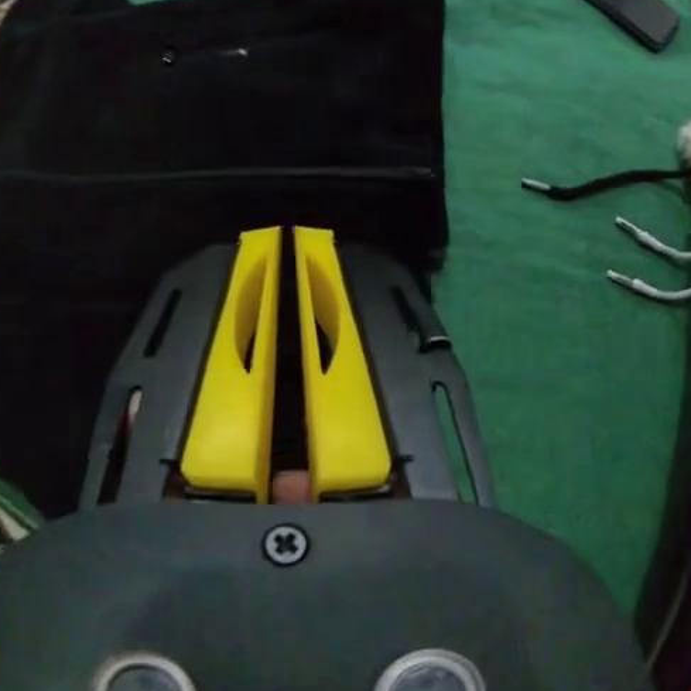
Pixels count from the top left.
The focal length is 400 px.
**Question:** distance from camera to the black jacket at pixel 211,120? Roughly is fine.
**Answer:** 14 in from the camera.

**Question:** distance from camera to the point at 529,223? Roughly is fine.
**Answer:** 13 in from the camera.

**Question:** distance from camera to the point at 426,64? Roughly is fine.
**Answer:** 13 in from the camera.

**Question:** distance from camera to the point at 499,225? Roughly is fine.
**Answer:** 13 in from the camera.

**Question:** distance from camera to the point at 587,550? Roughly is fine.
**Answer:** 11 in from the camera.

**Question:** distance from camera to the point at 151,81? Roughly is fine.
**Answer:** 15 in from the camera.

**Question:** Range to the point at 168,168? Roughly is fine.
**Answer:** I'd say 14 in.

